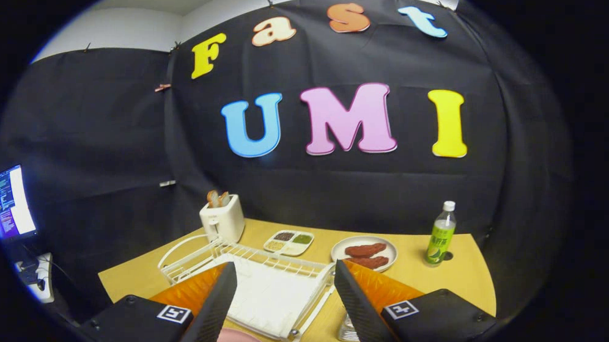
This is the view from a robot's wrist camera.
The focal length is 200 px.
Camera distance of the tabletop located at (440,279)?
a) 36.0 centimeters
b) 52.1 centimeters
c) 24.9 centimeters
a
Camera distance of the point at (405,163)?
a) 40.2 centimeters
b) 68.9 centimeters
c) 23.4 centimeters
b
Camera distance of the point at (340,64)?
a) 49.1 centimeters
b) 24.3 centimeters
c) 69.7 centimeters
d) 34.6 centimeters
c
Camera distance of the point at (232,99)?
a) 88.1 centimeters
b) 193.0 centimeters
a
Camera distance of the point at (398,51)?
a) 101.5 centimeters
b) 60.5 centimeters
b
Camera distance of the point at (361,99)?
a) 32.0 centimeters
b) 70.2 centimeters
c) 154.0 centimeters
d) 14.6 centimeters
b
